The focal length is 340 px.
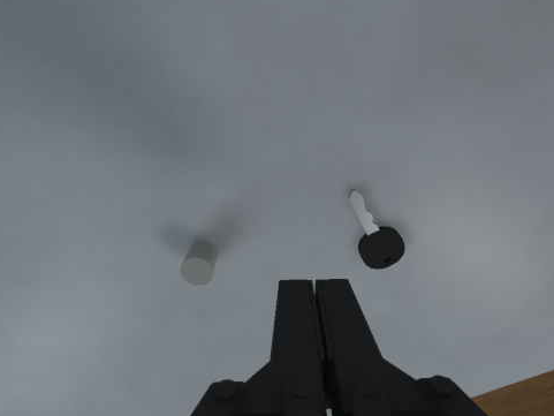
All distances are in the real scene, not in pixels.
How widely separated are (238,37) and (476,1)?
0.306ft

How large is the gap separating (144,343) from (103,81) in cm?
14.4

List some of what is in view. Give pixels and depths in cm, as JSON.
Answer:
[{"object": "cap", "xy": [199, 263], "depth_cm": 15.8}, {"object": "key", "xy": [376, 237], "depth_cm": 17.0}]

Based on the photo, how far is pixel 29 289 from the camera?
184 millimetres

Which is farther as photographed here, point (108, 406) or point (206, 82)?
point (108, 406)

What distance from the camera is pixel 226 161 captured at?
6.22 inches

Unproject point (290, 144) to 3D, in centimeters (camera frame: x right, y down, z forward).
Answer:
(0.6, -2.8, 15.5)

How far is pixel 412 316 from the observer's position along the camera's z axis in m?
0.195

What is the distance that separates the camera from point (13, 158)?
0.156 meters

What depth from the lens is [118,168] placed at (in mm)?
159

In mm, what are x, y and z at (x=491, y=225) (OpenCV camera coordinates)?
(112, 9, 172)

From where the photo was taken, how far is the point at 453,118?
15.2 centimetres

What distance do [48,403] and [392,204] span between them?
9.91 inches

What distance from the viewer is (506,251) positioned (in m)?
0.179

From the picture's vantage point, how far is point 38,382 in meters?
0.211

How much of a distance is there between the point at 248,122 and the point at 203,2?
0.046 metres
